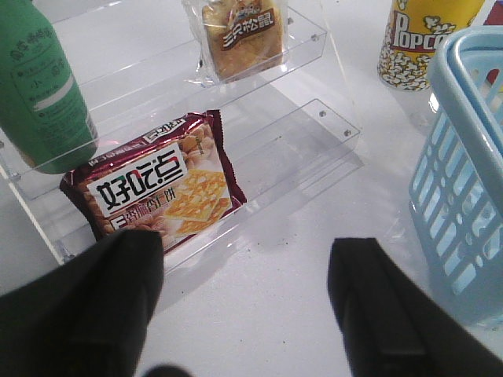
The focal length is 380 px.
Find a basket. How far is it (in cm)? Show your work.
Pixel: (457, 184)
Edges: (456, 32), (456, 314)
Apparent size = 314 - 32 = 282 px
Physical size ≈ 24.8 cm
Depth = focal length · physical size / apparent size = 380 · 24.8 / 282 = 33.4 cm
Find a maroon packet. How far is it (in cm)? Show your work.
Pixel: (167, 182)
Edges: (90, 224), (227, 157)
Apparent size = √((227 - 90)² + (224 - 157)²) = 153 px
Physical size ≈ 13.6 cm
Depth = focal length · physical size / apparent size = 380 · 13.6 / 153 = 33.8 cm
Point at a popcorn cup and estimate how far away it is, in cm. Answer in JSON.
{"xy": [420, 23], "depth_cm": 48.3}
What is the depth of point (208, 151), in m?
0.356
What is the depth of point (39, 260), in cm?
39.6
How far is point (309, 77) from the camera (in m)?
0.587
